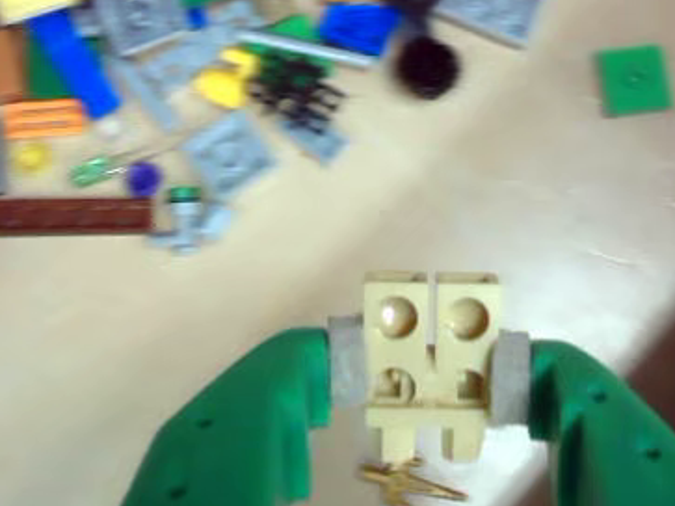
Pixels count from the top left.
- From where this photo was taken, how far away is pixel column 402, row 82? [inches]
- About 7.3 inches
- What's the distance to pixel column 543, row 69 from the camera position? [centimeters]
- About 19.1 centimeters
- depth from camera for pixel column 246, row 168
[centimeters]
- About 18.1 centimeters
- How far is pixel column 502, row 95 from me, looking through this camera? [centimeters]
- About 19.0 centimeters
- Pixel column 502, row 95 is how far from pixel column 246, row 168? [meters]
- About 0.080 meters
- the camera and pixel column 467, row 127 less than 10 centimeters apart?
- No
